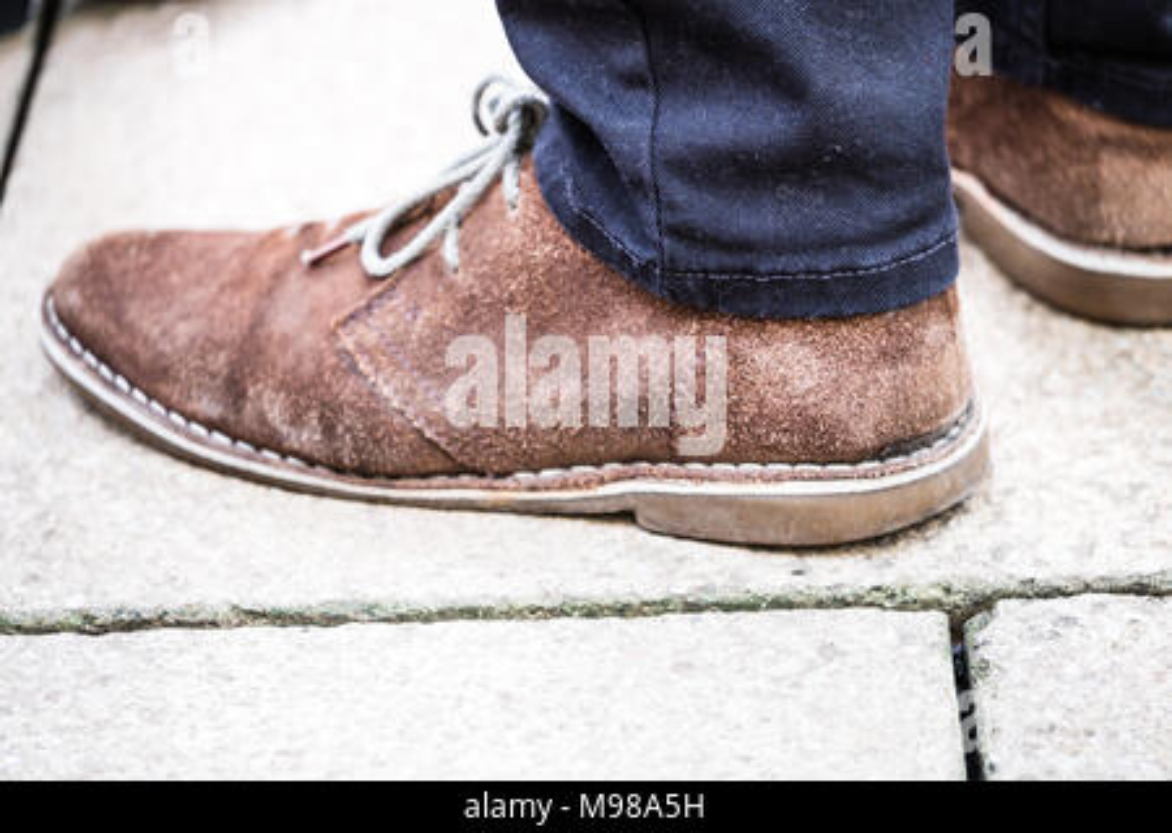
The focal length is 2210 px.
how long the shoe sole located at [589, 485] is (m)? The real-world length of the shoe sole located at [589, 485] comes to approximately 0.291 metres.
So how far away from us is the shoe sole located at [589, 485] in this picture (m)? The depth at the shoe sole located at [589, 485] is 0.722 metres.
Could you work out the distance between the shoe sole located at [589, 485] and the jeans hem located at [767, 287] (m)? The 3D distance between the shoe sole located at [589, 485] and the jeans hem located at [767, 287] comes to 0.096 metres.
